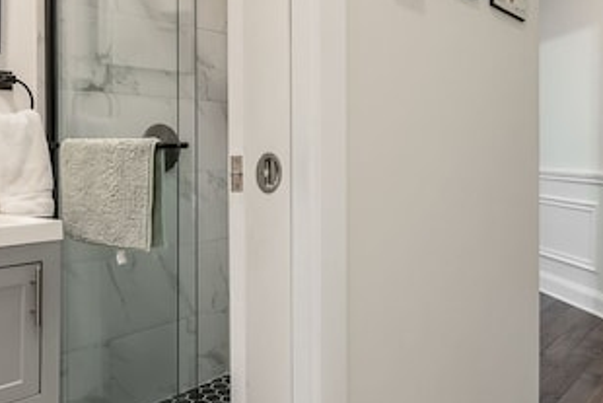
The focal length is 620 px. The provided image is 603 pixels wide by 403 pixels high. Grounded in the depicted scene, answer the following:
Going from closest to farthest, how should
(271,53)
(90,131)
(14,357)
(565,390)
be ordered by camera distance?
(271,53), (14,357), (90,131), (565,390)

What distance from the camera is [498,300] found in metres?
1.86

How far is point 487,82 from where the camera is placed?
172 centimetres

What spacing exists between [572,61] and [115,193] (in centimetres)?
349

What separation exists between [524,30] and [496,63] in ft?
0.91

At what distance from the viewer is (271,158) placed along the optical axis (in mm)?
1131

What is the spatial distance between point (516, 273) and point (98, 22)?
1674 mm

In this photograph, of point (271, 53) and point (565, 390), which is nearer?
point (271, 53)

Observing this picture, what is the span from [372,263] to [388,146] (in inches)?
9.6

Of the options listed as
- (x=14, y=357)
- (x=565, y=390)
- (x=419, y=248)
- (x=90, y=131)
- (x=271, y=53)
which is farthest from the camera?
(x=565, y=390)

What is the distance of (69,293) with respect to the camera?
7.36 ft

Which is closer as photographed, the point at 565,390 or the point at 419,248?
the point at 419,248

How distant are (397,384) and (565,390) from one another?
1.85 metres

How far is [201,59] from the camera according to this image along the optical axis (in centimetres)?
219

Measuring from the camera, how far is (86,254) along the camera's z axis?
2237 mm

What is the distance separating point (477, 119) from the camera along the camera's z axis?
1.68 metres

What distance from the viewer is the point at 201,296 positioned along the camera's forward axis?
2.29 meters

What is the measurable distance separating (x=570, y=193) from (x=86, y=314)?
3.42 metres

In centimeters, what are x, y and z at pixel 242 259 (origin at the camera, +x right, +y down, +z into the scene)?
(-11, 11, 119)

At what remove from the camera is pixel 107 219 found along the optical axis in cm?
195

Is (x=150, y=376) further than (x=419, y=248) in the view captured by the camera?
Yes

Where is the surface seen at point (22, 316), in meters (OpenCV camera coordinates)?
(-0.77, 0.31, 1.76)

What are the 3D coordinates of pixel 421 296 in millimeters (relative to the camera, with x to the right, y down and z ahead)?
(275, 215, 1445)
